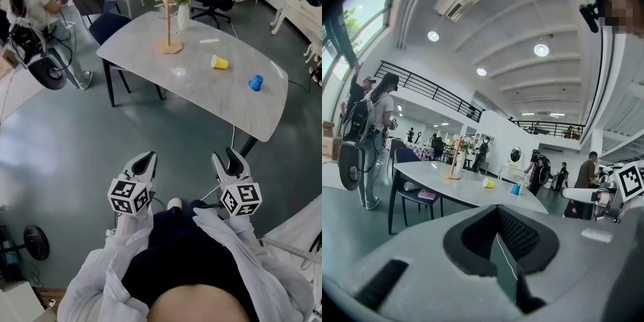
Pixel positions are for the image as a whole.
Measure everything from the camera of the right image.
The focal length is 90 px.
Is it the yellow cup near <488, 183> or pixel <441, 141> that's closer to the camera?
The yellow cup near <488, 183>.

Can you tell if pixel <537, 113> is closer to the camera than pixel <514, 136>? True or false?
False.

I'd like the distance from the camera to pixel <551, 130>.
4.55 m.

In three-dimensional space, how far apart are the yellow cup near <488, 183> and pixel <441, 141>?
4.07 m.

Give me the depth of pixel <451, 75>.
3.99 m.

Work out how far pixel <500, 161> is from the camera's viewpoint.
4.41 m.

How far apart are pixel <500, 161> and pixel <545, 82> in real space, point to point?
5.32 m.

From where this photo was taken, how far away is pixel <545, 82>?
3.77 m.

